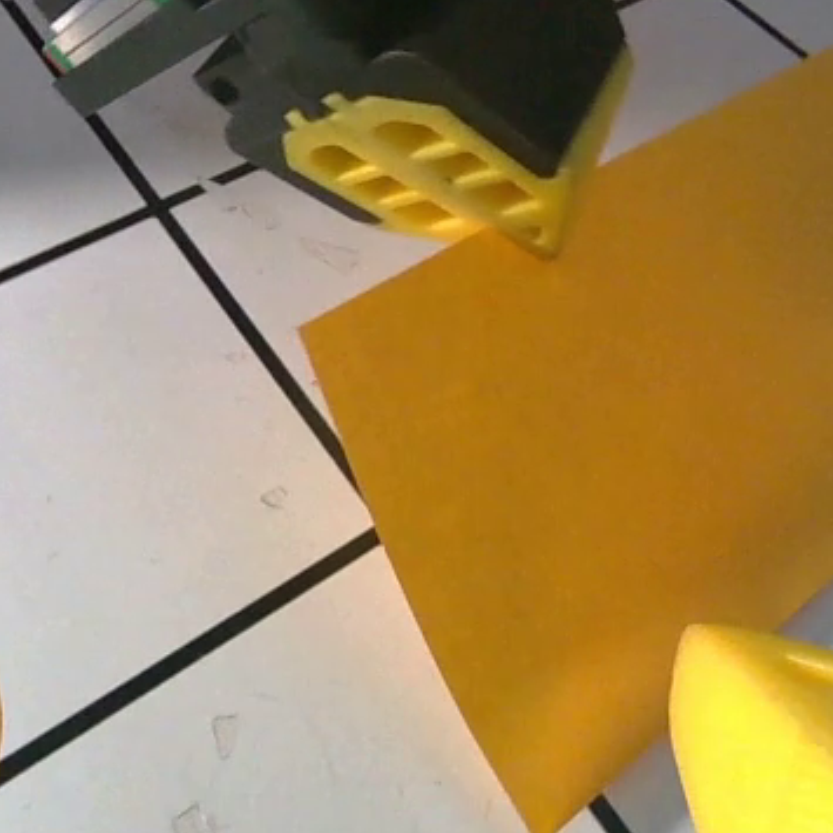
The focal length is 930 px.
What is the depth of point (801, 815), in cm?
6.9
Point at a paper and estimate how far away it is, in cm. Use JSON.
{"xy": [709, 451], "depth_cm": 19.4}
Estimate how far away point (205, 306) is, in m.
0.220
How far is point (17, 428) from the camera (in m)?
0.200
